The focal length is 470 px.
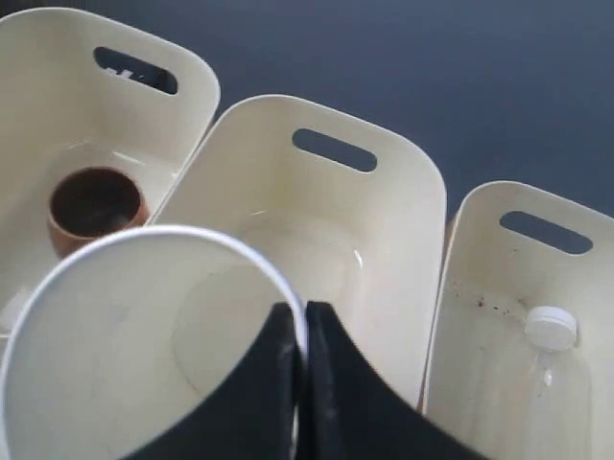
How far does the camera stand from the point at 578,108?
49.4cm

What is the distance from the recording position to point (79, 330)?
13.7cm

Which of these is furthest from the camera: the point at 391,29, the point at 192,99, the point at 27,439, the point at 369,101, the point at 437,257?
the point at 369,101

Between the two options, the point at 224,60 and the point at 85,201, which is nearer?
the point at 85,201

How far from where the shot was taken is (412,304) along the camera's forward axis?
12.73 inches

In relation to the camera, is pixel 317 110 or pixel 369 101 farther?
pixel 369 101

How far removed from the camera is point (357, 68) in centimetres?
54.0

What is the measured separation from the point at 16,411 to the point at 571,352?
1.456ft

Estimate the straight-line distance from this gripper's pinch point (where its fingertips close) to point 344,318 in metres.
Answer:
0.314

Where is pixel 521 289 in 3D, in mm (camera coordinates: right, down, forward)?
(204, 76, 450)

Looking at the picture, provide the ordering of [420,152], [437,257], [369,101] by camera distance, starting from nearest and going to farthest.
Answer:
[437,257] < [420,152] < [369,101]

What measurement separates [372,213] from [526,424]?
22.0 cm

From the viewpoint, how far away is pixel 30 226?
419 millimetres

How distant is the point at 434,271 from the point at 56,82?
35.5 centimetres

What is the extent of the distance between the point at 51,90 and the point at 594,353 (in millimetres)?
519

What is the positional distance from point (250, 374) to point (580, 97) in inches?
20.25

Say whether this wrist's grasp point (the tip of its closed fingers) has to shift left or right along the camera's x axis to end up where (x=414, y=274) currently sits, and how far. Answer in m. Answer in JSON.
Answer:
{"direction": "right", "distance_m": 0.079}

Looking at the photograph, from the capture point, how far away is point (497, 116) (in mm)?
528

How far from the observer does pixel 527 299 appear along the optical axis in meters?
0.453

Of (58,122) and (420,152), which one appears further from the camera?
(58,122)

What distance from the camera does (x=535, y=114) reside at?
0.513 m

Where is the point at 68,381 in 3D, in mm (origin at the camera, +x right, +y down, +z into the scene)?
(-67, 48, 134)

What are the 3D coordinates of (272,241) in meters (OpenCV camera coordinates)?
(-0.032, 0.031, 0.458)

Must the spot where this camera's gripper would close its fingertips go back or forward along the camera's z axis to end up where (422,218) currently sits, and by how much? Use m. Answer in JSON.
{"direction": "forward", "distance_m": 0.238}

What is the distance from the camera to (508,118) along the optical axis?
52.5 cm

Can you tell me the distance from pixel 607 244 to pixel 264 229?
0.292 metres

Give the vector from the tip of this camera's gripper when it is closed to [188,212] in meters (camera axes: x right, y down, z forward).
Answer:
(-0.083, -0.030, 0.218)
